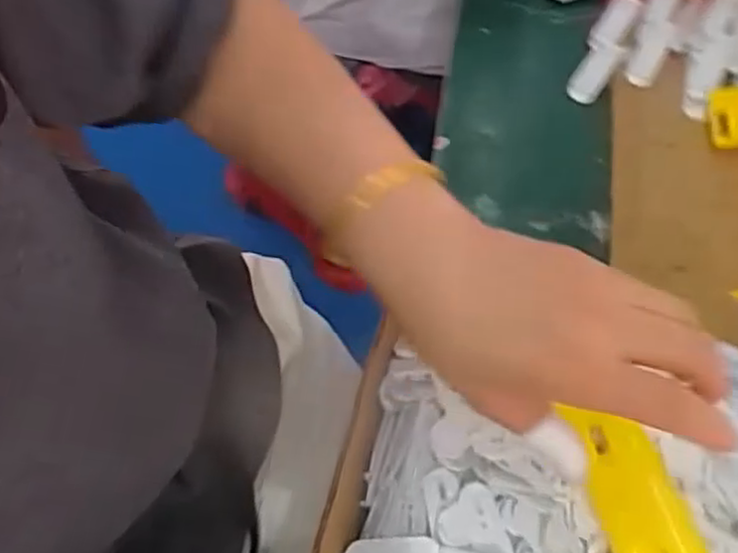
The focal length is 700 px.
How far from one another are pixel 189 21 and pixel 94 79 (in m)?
0.060

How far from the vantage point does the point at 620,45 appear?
565mm

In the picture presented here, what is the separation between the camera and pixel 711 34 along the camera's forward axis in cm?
55.0

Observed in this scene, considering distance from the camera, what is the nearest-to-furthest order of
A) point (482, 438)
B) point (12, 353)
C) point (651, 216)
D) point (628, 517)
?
point (12, 353), point (628, 517), point (482, 438), point (651, 216)

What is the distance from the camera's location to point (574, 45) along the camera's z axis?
1.876 ft

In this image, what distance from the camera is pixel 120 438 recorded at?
289 millimetres

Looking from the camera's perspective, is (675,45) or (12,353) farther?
(675,45)

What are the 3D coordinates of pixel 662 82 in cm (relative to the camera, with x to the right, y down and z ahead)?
(22.7, -15.0, 54.7)

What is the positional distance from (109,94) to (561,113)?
0.368 metres

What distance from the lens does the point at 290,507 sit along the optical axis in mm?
470

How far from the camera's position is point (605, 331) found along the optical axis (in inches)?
10.84

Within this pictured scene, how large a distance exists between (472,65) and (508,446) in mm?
327

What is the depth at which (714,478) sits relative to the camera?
0.371 meters

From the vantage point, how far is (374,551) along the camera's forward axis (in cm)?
36.2

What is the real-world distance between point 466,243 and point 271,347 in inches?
8.29

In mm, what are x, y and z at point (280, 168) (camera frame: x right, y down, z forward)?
(-41, -51, 324)

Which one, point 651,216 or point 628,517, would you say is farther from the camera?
point 651,216

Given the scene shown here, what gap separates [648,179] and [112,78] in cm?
39.7

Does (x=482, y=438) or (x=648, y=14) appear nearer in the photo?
(x=482, y=438)

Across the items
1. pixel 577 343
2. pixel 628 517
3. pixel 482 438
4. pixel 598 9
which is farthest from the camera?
pixel 598 9

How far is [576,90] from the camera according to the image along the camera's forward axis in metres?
0.554

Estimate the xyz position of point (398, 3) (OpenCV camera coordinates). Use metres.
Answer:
(0.035, -0.320, 0.814)

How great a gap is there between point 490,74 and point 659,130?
0.135 metres
